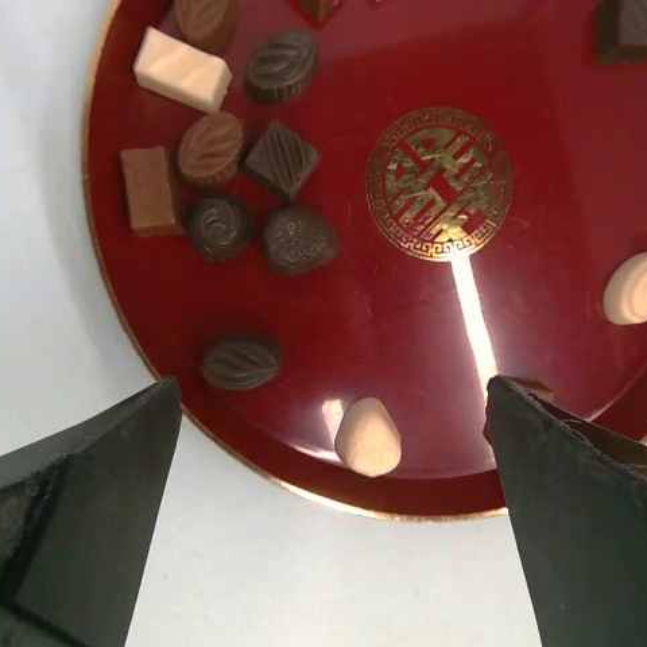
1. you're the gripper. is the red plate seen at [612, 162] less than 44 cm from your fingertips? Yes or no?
Yes.
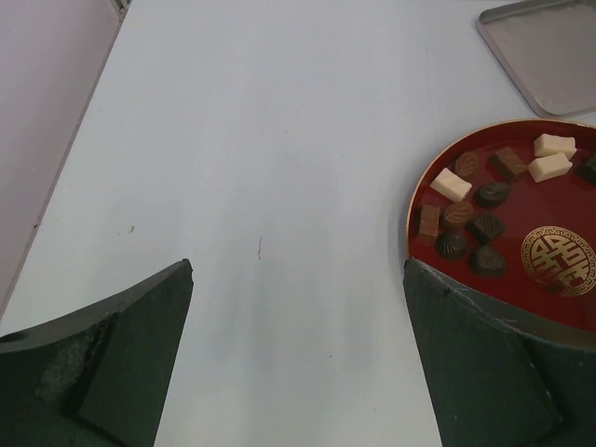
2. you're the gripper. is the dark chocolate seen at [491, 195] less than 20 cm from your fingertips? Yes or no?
No.
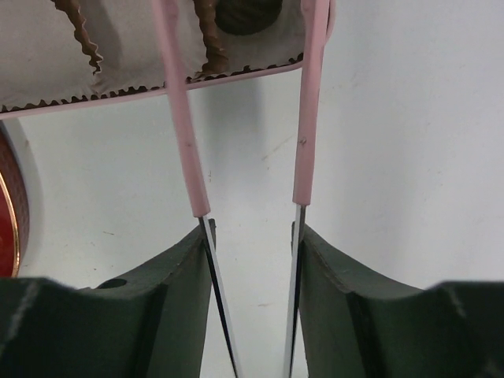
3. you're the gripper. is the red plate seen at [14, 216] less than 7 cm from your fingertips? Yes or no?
No.
